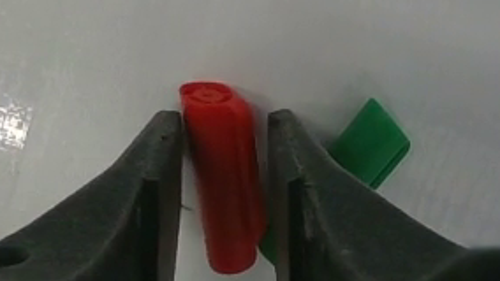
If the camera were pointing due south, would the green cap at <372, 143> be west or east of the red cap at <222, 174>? west
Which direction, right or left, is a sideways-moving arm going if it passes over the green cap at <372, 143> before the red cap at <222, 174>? left
